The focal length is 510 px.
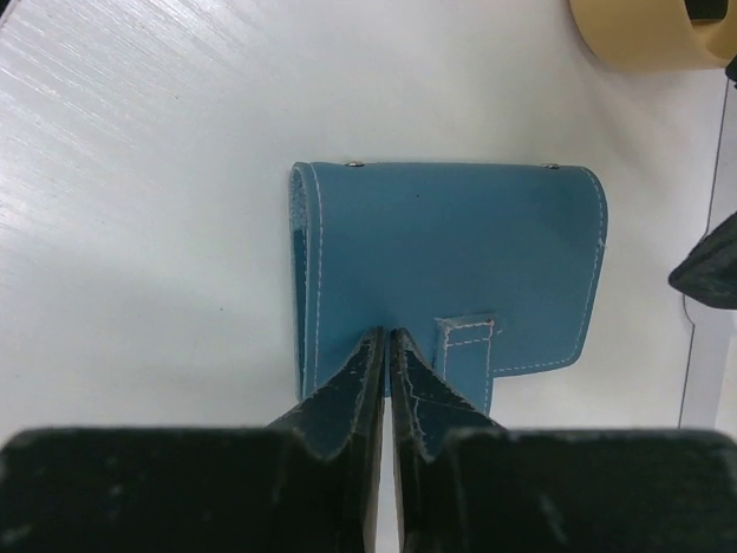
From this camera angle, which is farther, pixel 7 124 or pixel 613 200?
pixel 613 200

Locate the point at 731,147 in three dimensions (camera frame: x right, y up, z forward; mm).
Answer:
(175, 62, 236)

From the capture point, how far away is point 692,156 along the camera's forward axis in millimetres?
234

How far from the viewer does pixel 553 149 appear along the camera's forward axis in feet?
0.624

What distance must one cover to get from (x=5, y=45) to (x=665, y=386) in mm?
309

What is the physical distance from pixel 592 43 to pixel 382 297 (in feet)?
0.393

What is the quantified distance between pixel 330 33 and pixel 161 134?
5.3 cm

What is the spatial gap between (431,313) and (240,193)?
6.5 cm

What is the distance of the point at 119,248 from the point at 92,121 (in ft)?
0.099

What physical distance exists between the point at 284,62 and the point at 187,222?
0.049m

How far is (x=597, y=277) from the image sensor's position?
17.6cm

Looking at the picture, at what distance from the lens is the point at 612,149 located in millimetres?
206

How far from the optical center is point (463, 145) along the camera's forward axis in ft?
0.558

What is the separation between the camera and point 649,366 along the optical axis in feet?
0.850

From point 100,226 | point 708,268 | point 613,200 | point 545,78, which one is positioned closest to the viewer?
point 708,268

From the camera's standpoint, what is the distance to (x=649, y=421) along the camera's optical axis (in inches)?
10.65

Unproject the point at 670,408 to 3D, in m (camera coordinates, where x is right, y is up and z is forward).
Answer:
(0.171, -0.075, 0.280)

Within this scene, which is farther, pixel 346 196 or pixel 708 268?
pixel 346 196

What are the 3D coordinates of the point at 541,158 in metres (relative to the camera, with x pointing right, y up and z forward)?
(0.065, 0.044, 0.188)

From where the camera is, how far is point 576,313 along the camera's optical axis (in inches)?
6.97

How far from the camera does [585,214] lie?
0.167 metres

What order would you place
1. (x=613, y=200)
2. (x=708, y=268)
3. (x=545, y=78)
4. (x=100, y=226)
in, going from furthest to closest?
(x=613, y=200) > (x=545, y=78) > (x=100, y=226) > (x=708, y=268)
